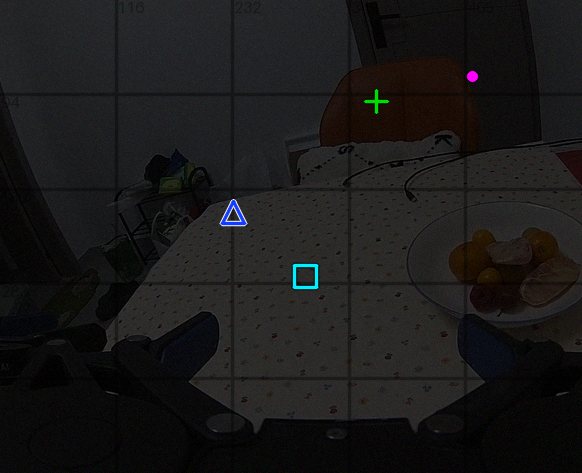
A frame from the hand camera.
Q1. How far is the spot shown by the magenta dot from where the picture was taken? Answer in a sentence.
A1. Seen from the camera, the spot shown by the magenta dot lies at a depth of 1.570 m.

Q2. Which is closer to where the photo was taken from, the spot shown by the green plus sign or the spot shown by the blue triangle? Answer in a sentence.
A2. Of the spot shown by the green plus sign and the spot shown by the blue triangle, the one in front from the camera's view is the spot shown by the blue triangle.

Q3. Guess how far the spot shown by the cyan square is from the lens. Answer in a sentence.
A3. Seen from the camera, the spot shown by the cyan square lies at a depth of 0.478 m.

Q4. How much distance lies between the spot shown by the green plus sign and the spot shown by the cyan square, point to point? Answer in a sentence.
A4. Measured in 3D, the distance from the spot shown by the green plus sign to the spot shown by the cyan square is 0.741 m.

